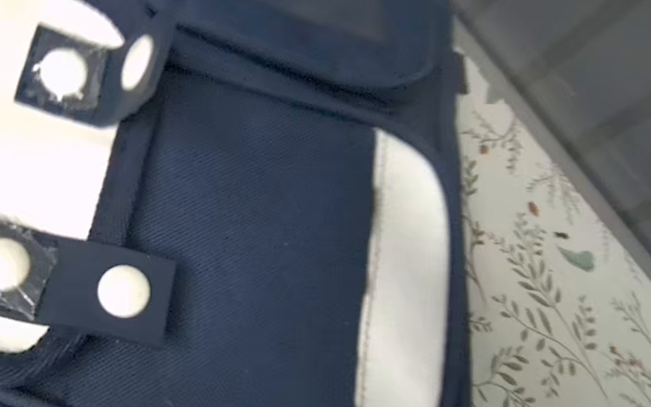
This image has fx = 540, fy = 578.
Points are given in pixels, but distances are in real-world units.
spatial distance the spot at pixel (641, 376) to the spot at pixel (626, 55) ... 178 mm
camera range to the spot at pixel (641, 376) ... 351 mm
the spot at pixel (626, 55) distance to camera ... 391 mm
